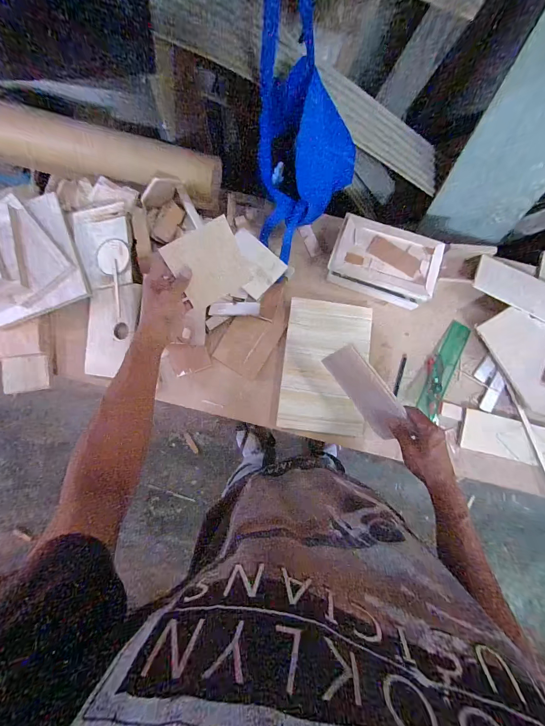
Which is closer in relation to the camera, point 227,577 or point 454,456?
point 227,577

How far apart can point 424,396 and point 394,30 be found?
87.0 cm

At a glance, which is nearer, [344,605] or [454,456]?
[344,605]

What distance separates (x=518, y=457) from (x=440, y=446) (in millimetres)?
362

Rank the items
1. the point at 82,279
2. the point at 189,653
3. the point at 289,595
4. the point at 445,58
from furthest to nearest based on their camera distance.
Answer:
the point at 445,58
the point at 82,279
the point at 289,595
the point at 189,653

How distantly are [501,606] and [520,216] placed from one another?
0.86 metres

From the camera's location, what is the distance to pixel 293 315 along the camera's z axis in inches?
25.77

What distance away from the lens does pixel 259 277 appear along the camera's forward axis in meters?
0.63

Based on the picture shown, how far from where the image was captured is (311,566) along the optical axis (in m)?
0.23

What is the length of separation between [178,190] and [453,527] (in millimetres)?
802

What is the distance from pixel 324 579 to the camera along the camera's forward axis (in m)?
0.21

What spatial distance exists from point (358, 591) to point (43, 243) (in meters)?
0.78

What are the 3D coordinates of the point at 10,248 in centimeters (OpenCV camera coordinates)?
(-52.2, -22.8, 58.2)

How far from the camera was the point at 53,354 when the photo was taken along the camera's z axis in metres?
0.64

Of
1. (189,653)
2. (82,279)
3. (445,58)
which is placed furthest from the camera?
(445,58)

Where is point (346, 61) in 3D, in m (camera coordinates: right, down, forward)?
(0.196, -0.798, 0.772)

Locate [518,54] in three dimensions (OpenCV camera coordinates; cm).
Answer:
(45.5, -57.2, 54.0)

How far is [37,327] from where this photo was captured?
61.5cm

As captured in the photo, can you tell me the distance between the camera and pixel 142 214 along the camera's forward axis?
65.3 cm

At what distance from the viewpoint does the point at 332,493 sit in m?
0.36

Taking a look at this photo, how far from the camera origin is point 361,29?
0.72m

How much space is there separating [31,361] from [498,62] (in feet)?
3.69
